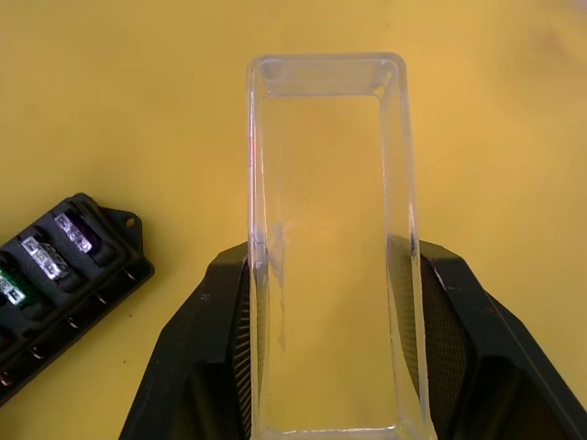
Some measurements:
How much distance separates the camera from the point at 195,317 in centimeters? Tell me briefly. From the viewpoint of this photo, the point at 195,317 is 6 centimeters away.
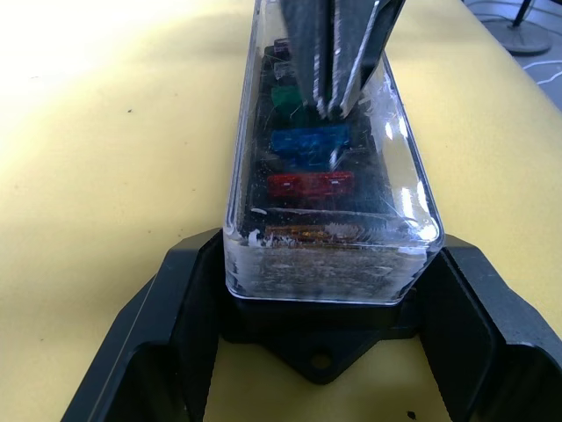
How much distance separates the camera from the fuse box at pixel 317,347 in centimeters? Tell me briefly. From the viewpoint of this photo, the fuse box at pixel 317,347 is 8 centimeters away.
